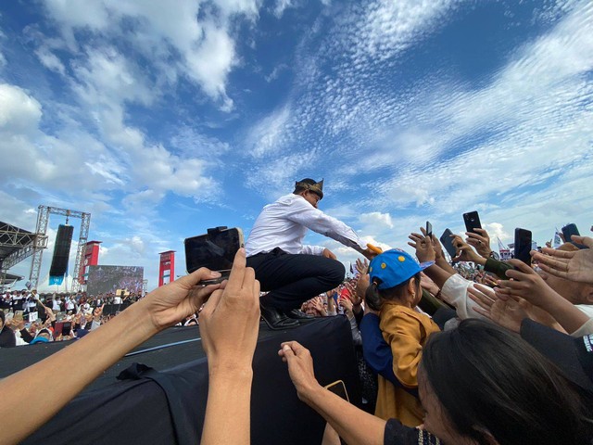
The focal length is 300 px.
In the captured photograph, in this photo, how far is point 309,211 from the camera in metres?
2.65

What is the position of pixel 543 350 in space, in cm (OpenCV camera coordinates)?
(99, 51, 118)

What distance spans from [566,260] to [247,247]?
6.89ft

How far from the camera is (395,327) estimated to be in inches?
67.4

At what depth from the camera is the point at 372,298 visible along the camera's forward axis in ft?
6.90

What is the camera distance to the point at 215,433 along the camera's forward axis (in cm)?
60

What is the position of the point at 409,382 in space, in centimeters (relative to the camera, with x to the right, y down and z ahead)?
(57, 81, 149)

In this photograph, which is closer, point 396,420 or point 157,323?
point 157,323

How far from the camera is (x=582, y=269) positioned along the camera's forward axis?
1.28 metres

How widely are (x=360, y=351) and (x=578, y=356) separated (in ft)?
6.49

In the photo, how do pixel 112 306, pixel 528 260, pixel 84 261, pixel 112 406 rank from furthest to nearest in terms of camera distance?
pixel 84 261, pixel 112 306, pixel 528 260, pixel 112 406

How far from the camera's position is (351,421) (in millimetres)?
1090

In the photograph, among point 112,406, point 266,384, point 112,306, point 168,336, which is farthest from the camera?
point 112,306

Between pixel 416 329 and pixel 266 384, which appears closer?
pixel 266 384

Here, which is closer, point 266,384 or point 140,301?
point 140,301

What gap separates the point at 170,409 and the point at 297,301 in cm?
165

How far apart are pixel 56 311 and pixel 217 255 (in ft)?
61.9

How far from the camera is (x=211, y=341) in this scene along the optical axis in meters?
0.68

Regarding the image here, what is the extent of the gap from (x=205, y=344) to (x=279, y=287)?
72.5 inches

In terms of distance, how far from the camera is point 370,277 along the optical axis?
2.11 m

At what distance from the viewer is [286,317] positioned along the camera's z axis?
253 centimetres

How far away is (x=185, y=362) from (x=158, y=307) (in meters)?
0.50

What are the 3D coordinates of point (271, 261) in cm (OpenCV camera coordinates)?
(-20, 33, 245)
